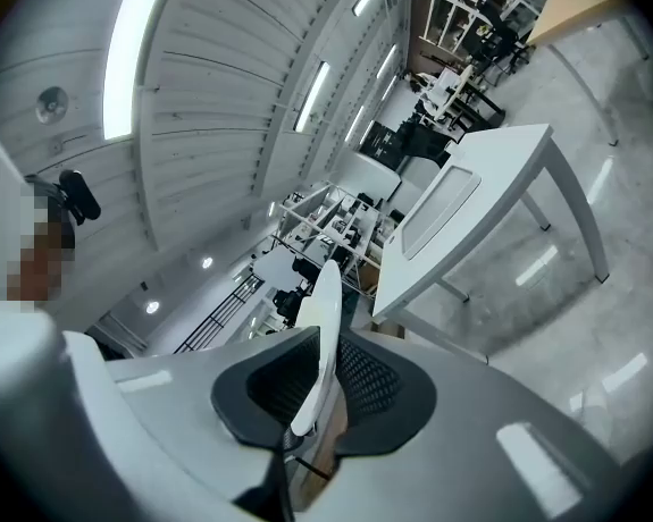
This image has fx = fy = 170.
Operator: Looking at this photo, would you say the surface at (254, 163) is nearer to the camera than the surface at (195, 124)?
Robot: No.
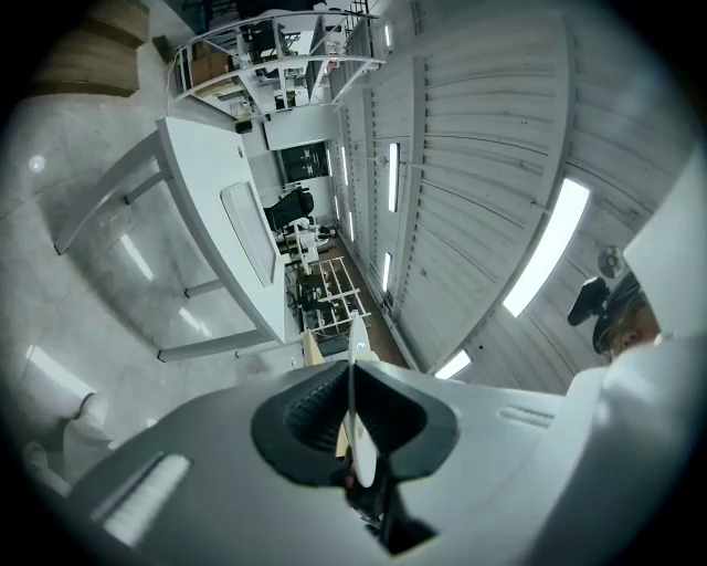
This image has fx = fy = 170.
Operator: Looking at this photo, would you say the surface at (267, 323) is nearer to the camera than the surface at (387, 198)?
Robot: Yes.
